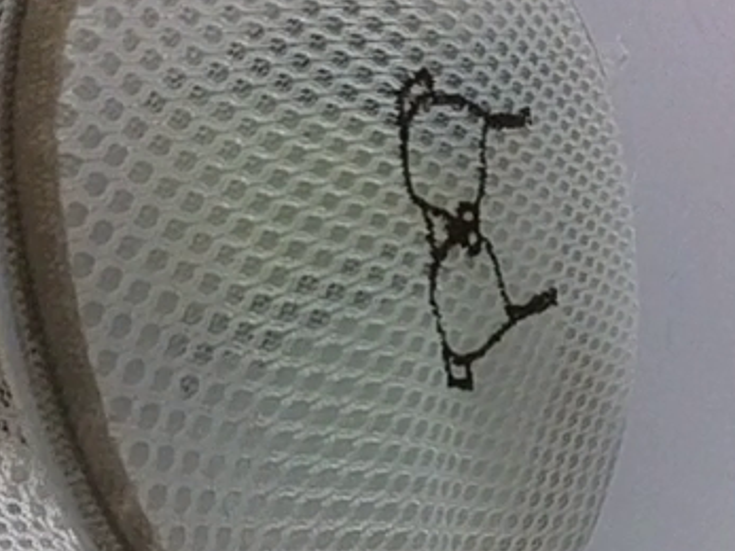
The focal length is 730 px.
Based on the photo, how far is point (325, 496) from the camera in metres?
0.090

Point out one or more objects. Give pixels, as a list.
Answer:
- bag [303,276]

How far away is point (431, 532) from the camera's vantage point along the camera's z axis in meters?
0.106

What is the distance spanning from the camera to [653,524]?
27.85 inches

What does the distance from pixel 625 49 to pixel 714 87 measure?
9.9 cm

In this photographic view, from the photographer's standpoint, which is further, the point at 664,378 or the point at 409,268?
the point at 664,378

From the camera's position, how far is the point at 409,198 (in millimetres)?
105

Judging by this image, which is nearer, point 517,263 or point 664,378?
point 517,263

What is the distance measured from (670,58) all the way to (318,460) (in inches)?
27.61

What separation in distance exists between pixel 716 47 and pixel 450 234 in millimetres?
679

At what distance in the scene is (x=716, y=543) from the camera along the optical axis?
0.687 m

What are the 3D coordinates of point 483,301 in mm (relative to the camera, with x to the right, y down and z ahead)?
(20, 4, 120)

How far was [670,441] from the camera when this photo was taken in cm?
69.7

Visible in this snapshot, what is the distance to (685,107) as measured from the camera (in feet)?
2.192

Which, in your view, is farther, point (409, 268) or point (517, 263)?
point (517, 263)

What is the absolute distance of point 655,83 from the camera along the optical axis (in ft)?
2.215

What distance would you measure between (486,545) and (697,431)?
2.178 feet

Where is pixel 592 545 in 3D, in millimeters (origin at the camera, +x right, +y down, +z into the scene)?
(244, 295, 729)
